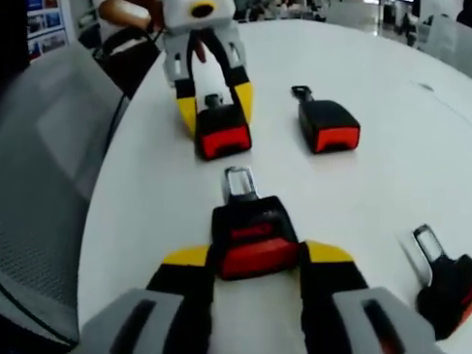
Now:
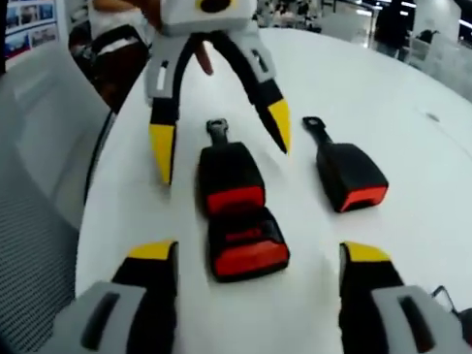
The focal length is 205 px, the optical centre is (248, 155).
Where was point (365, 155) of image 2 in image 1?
[341, 107]
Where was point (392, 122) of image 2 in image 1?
[380, 90]
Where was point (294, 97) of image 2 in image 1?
[289, 74]
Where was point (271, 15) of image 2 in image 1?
[278, 7]
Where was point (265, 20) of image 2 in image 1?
[272, 13]
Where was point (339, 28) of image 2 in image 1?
[346, 17]
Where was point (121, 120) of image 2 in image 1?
[135, 102]
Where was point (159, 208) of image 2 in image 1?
[163, 158]
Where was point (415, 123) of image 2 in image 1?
[406, 91]
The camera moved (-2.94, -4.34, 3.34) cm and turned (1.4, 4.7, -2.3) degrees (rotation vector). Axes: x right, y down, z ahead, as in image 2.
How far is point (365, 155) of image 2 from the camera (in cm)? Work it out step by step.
In image 1: (341, 107)
Lens distortion: too large to triangulate
Depth by eye ≈ 17.5 cm
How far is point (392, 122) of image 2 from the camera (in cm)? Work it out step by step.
In image 1: (380, 90)
Lens distortion: too large to triangulate
Depth by eye ≈ 28.2 cm
